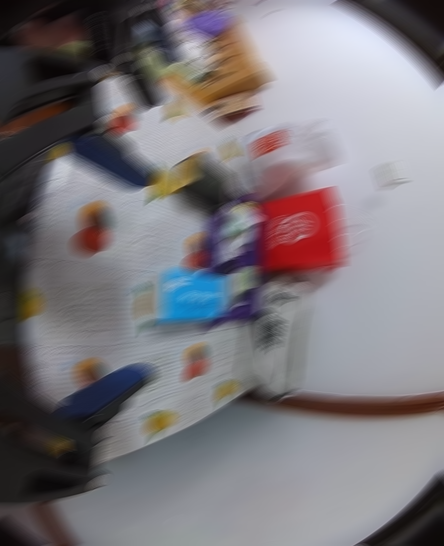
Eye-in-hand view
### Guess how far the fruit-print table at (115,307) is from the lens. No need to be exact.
around 31 cm

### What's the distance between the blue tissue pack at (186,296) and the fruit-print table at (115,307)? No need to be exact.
around 12 cm

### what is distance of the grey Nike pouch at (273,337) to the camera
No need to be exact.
around 57 cm

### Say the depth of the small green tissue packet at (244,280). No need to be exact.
around 49 cm

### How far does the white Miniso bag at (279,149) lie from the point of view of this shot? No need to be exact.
around 52 cm

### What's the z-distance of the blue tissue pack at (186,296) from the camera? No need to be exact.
around 36 cm

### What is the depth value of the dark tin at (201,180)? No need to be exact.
around 40 cm

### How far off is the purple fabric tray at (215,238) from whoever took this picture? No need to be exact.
around 49 cm

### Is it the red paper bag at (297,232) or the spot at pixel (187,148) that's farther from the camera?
the red paper bag at (297,232)

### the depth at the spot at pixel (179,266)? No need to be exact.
around 43 cm

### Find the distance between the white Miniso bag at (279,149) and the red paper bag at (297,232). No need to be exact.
around 26 cm

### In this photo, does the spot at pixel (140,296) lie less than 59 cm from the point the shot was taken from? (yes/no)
yes

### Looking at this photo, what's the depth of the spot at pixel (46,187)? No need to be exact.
around 22 cm

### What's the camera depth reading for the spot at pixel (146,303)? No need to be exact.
around 36 cm

